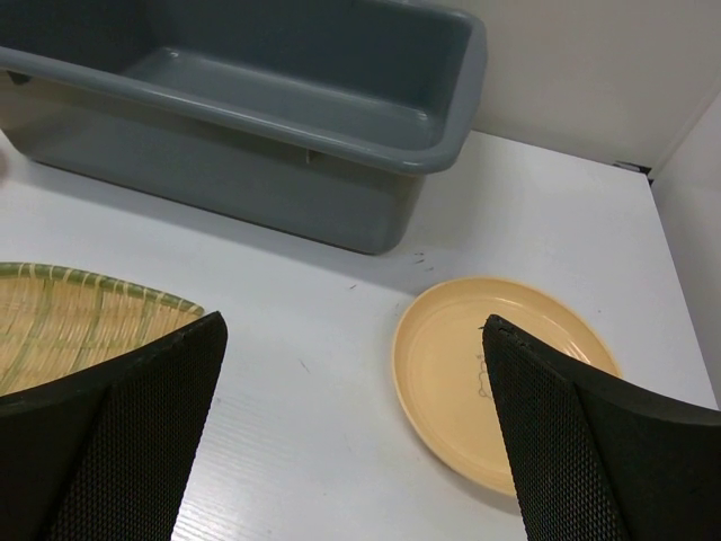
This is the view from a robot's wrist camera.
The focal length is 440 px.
Question: Is it a move to the right to line the TCP up with the plate at <439, 365>? True or false?
Answer: true

Question: how far in front of the tool tip is the plate at <439, 365>, along the approach
A rough figure will do. Tell me briefly.
Answer: 10 cm forward.

Question: Is the dark grey plastic bin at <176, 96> to the gripper's left or to its right? Tell me briefly.
Answer: Confirmed: left.

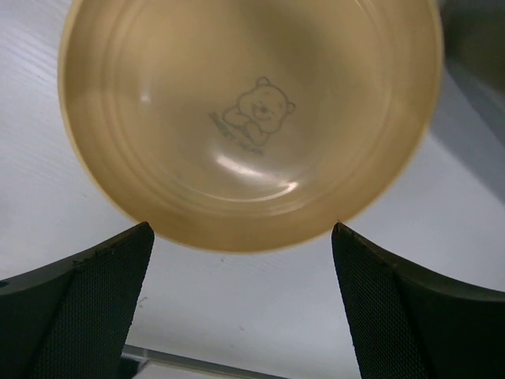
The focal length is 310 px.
Question: how far in front of the tool tip is the plate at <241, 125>, along the approach
A rough figure will do. Tell me briefly.
Answer: 7 cm forward.

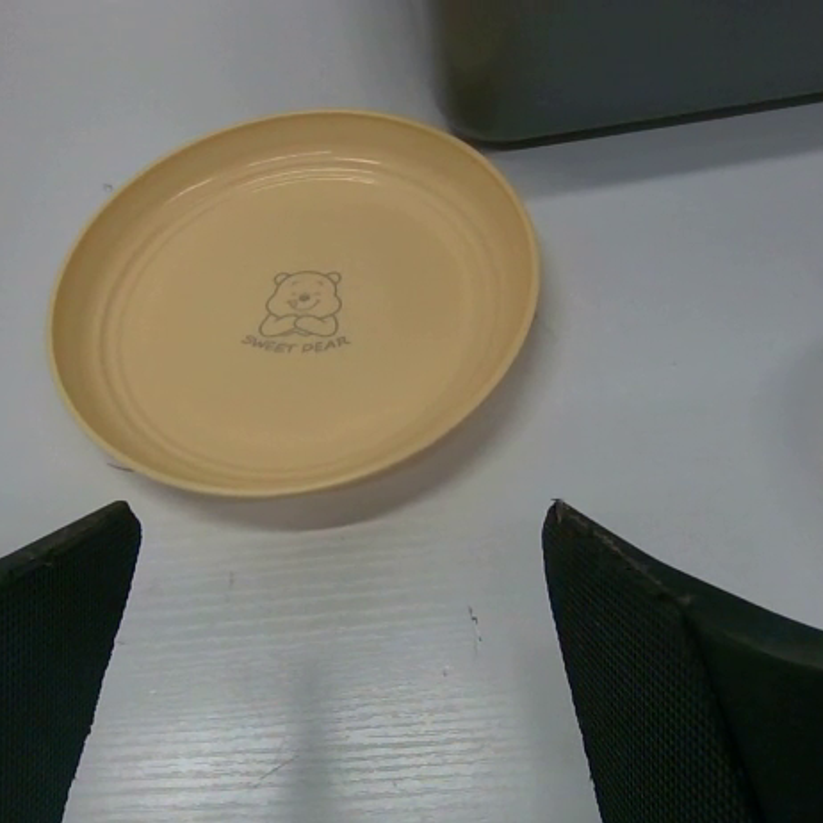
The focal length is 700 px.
Question: how far in front of the tool tip is the plate at <305, 293>, along the approach
A rough figure will do. Tell me briefly.
Answer: 16 cm forward.

